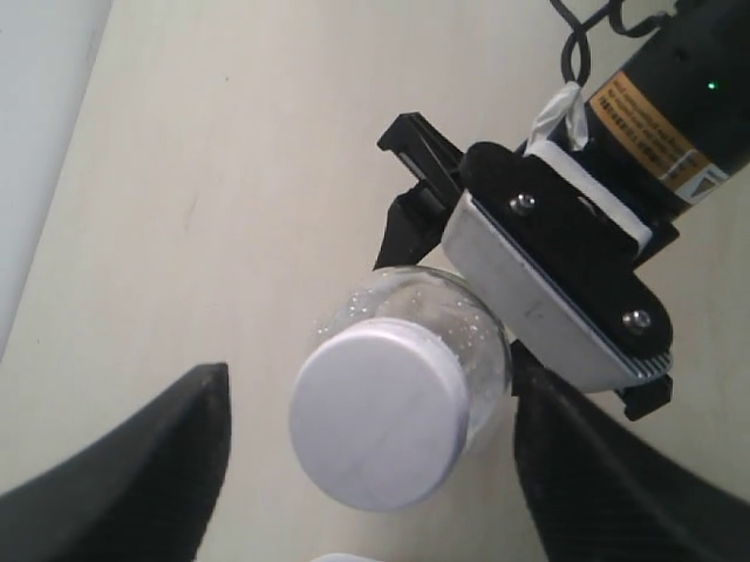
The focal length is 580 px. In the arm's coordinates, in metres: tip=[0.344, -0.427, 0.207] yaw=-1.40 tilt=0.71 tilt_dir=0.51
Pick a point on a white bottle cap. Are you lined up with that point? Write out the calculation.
White bottle cap: pixel (376, 417)
Spot straight below the gripper: (394, 410)
Offset right in the image ≈ -0.004 m
Offset up in the image ≈ -0.001 m
Image right, in the arm's axes = (cos(yaw), sin(yaw)) = (cos(-1.40), sin(-1.40)) = (0.170, -0.985)
Image up, in the arm's axes = (-sin(yaw), cos(yaw)) = (0.985, 0.170)
Move = offset right × image right + offset up × image up = -0.004 × (0.170, -0.985) + (-0.001) × (0.985, 0.170) = (-0.002, 0.004) m
New position = tip + move = (0.344, -0.427) + (-0.002, 0.004) = (0.342, -0.423) m
Distance to move = √((-0.002)² + 0.004²) = 0.004 m
Lined up (within 0.02 m)? 0.004 < 0.02, so yes
